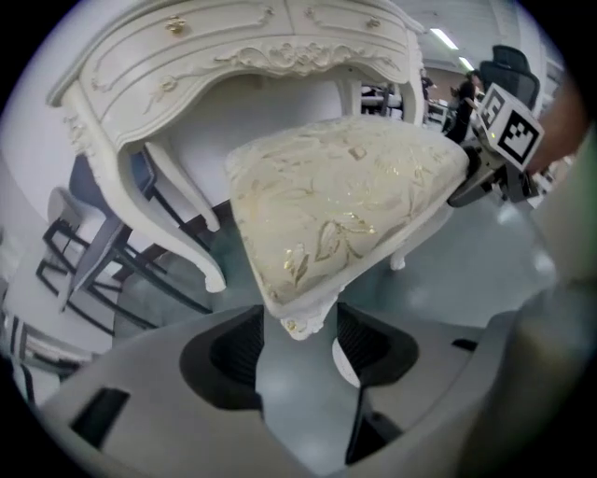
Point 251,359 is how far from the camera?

0.068 metres

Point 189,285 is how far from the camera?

0.433 metres

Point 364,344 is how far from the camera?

0.059 metres

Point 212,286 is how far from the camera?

0.420 metres

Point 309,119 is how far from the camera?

0.527 metres

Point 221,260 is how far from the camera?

0.469 metres

